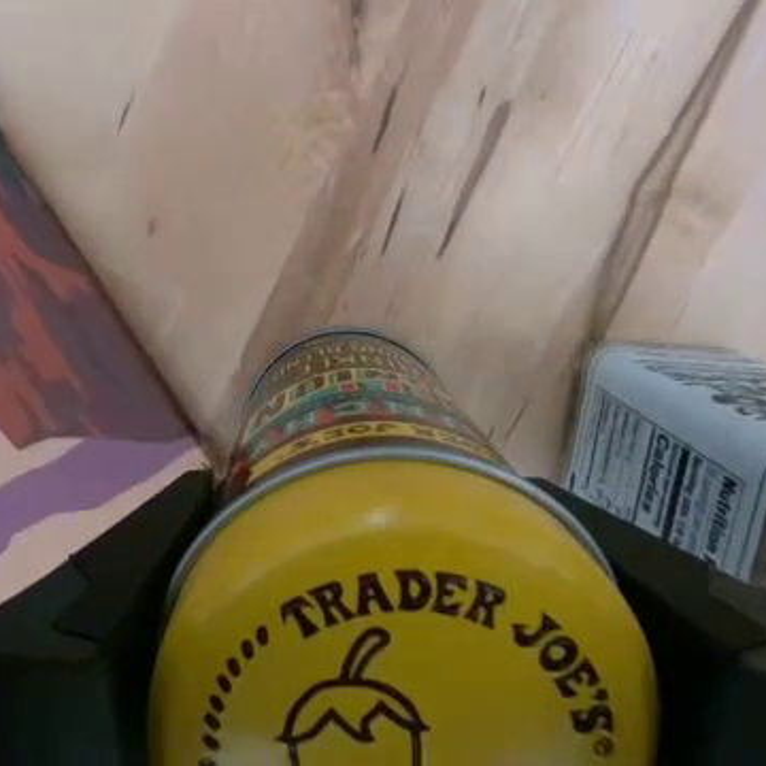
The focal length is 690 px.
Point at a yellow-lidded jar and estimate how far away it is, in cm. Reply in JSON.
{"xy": [396, 637], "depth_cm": 6.2}
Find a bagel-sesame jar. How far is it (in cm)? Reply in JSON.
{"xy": [745, 479], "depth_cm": 10.1}
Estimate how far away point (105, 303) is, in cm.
15.8
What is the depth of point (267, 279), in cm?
16.2
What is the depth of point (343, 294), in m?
0.163
